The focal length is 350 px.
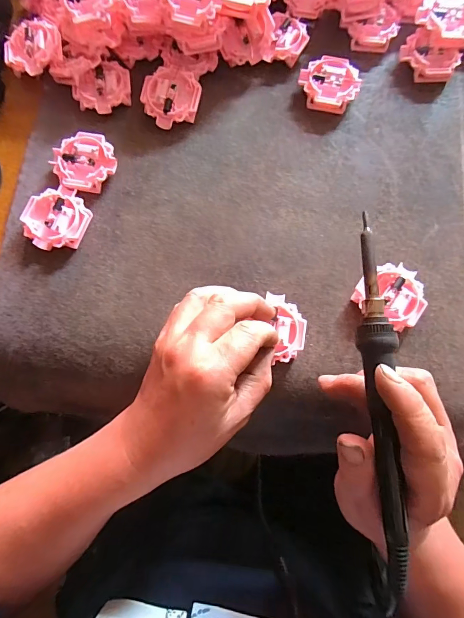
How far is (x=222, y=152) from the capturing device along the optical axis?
1.058 feet

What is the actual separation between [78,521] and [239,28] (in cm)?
43.0

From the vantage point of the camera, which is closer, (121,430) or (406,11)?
(121,430)

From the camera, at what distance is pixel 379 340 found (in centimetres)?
20.1

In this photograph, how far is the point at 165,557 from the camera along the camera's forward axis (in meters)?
0.35

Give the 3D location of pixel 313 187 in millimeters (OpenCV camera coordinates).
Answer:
(72, -109, 316)

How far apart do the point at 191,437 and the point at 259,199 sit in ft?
0.68

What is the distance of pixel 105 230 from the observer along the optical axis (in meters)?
0.31

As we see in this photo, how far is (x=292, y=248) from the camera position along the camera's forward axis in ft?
1.00

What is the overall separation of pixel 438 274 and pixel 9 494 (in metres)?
0.37

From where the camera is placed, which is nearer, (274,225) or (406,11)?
(274,225)

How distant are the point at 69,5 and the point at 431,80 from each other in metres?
0.33

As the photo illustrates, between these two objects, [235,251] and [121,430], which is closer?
[121,430]

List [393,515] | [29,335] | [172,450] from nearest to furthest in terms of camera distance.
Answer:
[393,515]
[172,450]
[29,335]

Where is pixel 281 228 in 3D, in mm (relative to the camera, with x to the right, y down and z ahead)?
(43, -70, 307)

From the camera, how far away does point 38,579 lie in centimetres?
25.4

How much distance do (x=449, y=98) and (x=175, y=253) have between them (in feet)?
0.99

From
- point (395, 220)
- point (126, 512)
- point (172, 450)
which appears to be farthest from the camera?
point (126, 512)

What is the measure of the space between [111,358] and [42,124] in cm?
23.4

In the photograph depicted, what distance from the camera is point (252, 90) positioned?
13.49 inches

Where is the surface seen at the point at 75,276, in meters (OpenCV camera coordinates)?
(-0.132, -0.028, 0.295)

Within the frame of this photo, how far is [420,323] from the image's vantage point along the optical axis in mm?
291

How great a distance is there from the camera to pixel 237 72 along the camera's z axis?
34.4 cm
